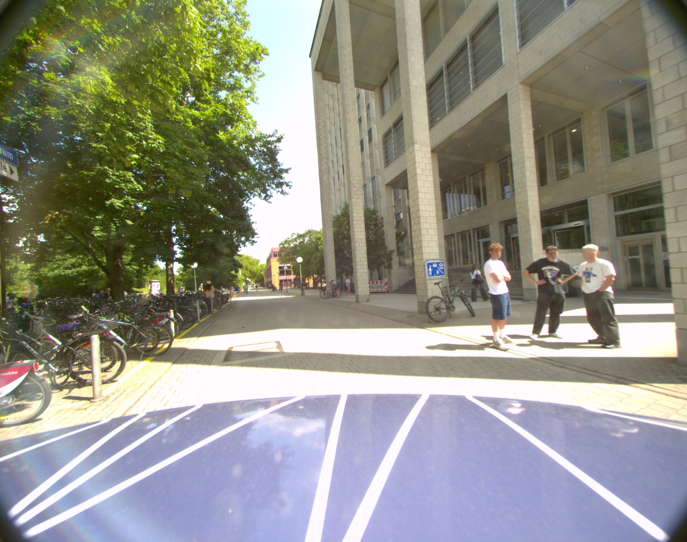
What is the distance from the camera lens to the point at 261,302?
1927 cm

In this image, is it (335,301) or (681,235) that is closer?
(681,235)

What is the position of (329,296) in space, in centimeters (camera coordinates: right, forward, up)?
(-110, 1777, -167)

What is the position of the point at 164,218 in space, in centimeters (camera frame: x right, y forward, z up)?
(-618, 828, 190)

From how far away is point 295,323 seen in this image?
8.68 m

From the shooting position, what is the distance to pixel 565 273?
4.55 metres

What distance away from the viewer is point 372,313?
9717mm

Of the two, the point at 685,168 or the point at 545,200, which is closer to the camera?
the point at 685,168

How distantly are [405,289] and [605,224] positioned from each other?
11.2 meters

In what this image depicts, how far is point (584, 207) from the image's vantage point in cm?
1329

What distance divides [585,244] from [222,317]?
18.8 m

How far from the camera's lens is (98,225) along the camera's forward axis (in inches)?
279

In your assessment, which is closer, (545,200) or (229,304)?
(545,200)

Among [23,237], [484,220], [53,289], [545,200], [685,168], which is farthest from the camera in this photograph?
[53,289]

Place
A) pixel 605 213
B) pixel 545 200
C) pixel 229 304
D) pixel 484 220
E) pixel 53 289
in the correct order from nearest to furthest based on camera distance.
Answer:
pixel 605 213 < pixel 545 200 < pixel 484 220 < pixel 229 304 < pixel 53 289

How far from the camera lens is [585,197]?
40.0ft

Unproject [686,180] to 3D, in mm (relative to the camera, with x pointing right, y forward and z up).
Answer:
(4232, 2987, 1154)

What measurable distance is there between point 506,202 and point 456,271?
253 inches

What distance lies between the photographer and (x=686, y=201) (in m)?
3.00

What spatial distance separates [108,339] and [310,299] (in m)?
16.0

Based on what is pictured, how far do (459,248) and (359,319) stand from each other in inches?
600

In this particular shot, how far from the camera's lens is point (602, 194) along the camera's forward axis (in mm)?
11603

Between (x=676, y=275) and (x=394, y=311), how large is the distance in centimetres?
713
